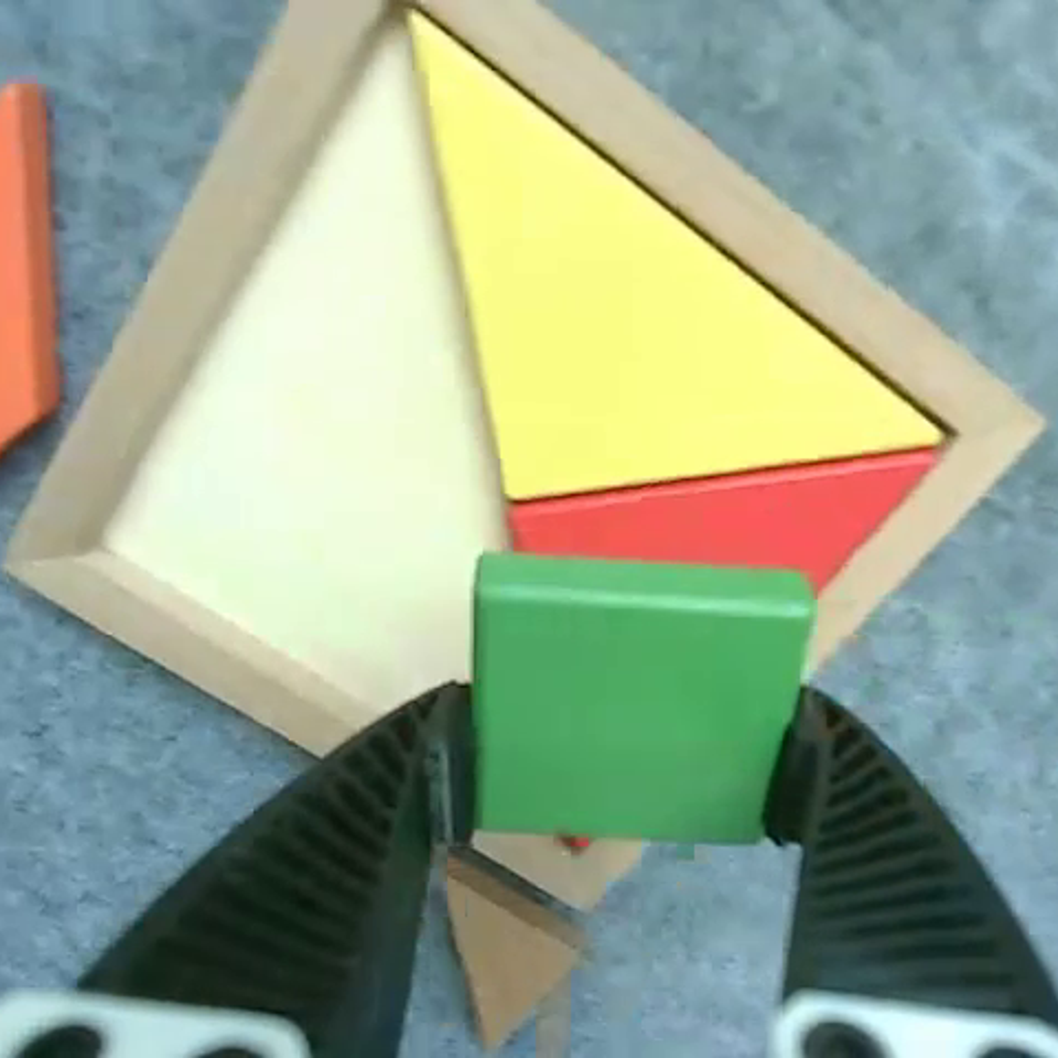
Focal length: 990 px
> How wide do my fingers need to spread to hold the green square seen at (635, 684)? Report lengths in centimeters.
Maybe 3.7 centimetres.
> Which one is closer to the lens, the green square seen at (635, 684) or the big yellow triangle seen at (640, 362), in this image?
The nearer one is the green square.
